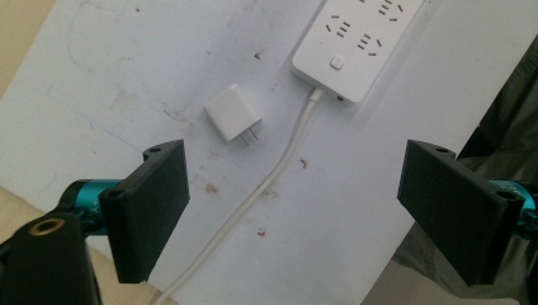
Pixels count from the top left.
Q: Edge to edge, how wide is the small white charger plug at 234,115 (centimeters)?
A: 4.5 cm
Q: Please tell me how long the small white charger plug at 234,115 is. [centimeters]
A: 6.7 cm
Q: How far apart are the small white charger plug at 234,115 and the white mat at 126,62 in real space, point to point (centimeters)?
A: 15.4 cm
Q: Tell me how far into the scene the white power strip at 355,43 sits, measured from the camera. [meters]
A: 0.290 m
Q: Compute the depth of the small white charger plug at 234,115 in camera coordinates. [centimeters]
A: 30.2 cm
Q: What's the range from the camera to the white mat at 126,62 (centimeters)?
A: 33.2 cm
